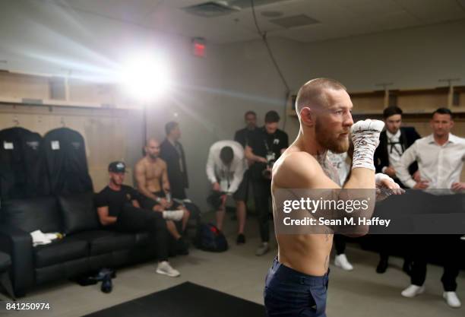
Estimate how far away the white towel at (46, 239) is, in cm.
356.1
